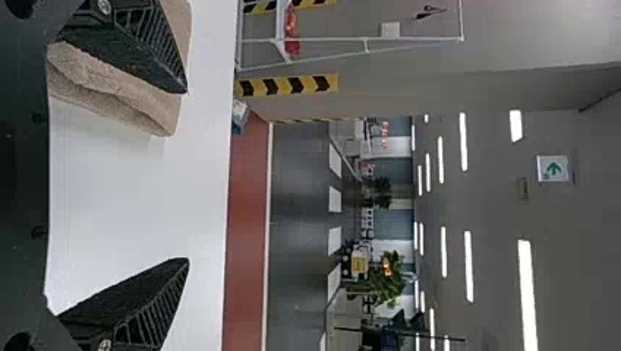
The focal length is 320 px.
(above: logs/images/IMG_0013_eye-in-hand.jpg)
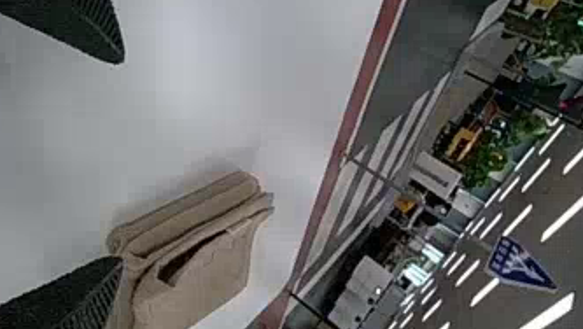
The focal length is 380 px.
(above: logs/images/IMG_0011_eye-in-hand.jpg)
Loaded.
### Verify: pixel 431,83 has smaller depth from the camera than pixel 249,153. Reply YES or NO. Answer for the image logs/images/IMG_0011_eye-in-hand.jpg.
NO

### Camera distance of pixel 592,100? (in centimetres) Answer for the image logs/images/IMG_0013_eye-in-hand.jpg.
235 cm or so.

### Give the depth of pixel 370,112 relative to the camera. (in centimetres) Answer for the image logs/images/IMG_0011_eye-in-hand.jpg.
Close to 359 cm.

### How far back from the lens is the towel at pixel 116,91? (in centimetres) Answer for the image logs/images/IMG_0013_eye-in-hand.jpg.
31 cm or so.

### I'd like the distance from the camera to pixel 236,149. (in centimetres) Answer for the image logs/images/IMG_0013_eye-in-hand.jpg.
About 255 cm.

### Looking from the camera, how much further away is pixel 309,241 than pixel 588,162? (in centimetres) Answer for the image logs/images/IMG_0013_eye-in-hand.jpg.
Pixel 309,241 is 247 cm farther back.

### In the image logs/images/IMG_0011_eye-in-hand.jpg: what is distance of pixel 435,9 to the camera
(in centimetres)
Roughly 352 cm from the viewpoint.

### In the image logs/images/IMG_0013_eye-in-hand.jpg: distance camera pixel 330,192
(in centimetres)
That's 699 cm.

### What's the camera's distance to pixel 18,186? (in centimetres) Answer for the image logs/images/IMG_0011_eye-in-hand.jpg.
Estimated at 21 cm.

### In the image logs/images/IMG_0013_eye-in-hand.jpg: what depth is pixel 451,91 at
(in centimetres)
Depth: 230 cm.

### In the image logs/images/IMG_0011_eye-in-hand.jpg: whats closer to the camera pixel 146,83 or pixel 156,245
Pixel 146,83, I think.

